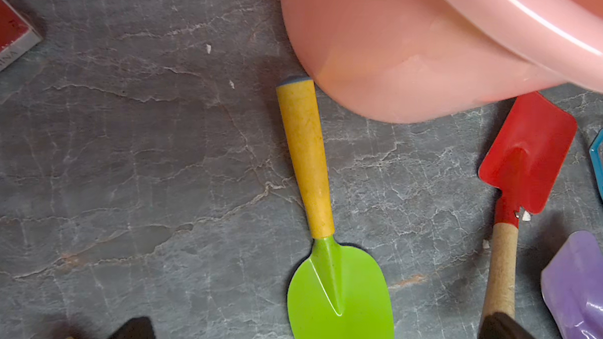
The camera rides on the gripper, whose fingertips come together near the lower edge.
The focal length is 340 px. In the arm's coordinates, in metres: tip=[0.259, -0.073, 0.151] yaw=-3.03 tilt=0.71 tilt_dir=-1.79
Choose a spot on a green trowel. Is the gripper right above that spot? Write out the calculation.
Green trowel: pixel (340, 321)
Where the gripper would land: (260, 261)
Error right in the picture ≈ 0.056 m
Error up in the picture ≈ -0.039 m
Picture right, in the arm's axes = (cos(yaw), sin(yaw)) = (cos(-3.03), sin(-3.03)) = (-0.994, -0.111)
Picture up, in the arm's axes = (-sin(yaw), cos(yaw)) = (0.111, -0.994)
Move = error right · picture right + error up · picture up = 0.056 · (-0.994, -0.111) + (-0.039) · (0.111, -0.994) = (-0.060, 0.033) m
Target = tip + move = (0.259, -0.073) + (-0.060, 0.033) = (0.199, -0.040) m
Distance to move = √((-0.060)² + 0.033²) = 0.068 m
Lined up (within 0.02 m)? 0.068 ≥ 0.02, so no
